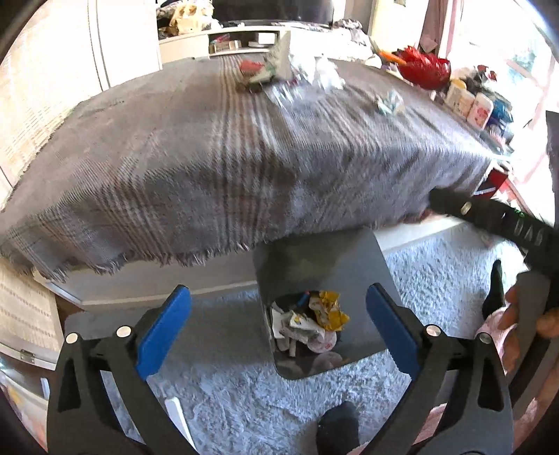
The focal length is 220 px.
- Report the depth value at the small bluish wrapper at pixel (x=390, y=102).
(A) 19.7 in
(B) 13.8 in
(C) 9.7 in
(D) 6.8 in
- (C)
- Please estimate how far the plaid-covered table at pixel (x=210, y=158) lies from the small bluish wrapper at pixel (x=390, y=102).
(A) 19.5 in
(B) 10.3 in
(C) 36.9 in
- (B)
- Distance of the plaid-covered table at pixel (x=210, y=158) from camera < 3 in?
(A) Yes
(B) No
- (B)
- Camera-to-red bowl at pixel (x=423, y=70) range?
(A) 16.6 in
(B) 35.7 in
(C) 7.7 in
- (A)
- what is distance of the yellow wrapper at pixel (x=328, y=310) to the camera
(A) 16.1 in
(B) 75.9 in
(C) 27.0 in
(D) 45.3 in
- (A)
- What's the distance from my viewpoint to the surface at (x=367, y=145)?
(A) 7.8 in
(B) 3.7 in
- (A)
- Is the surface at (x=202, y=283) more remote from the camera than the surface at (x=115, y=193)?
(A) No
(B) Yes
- (B)
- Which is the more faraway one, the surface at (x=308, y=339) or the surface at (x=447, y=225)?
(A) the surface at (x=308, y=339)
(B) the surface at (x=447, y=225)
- (B)
